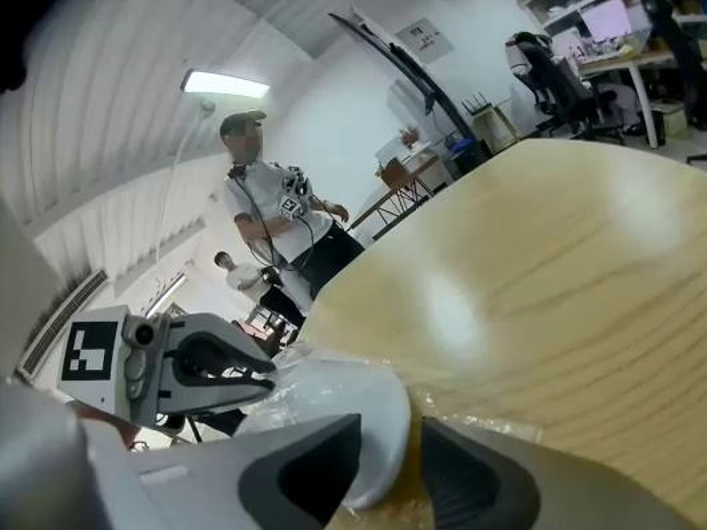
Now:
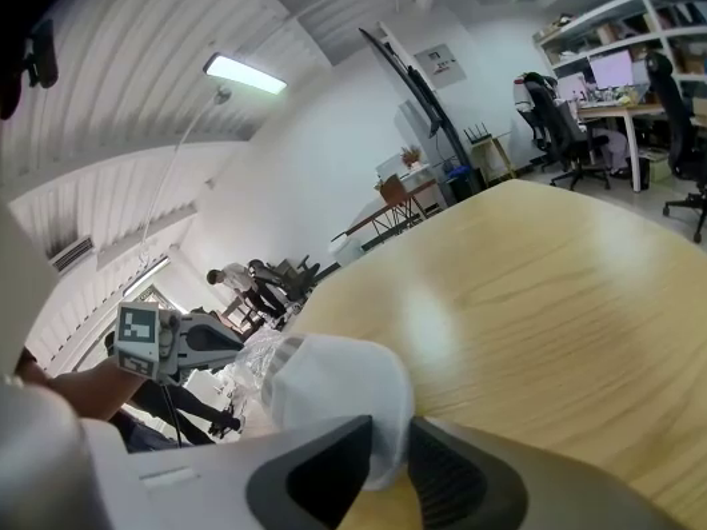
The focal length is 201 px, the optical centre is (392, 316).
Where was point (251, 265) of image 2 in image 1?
[264, 271]
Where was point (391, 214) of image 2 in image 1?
[397, 199]
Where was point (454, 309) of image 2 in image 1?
[474, 319]
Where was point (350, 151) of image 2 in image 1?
[346, 142]
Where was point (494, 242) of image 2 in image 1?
[519, 215]
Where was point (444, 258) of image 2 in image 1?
[456, 243]
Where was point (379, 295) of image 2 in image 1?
[380, 299]
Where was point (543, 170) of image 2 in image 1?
[551, 134]
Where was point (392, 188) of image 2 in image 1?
[394, 172]
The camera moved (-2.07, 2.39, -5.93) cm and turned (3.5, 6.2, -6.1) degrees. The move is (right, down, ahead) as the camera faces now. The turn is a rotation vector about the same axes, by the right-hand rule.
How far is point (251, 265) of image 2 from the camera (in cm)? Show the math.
Match in image 1: (264, 271)
Lens distortion: too large to triangulate
Depth by eye: about 217.6 cm
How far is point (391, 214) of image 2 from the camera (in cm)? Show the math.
Match in image 1: (397, 199)
Lens distortion: too large to triangulate
Depth by eye: about 311.4 cm
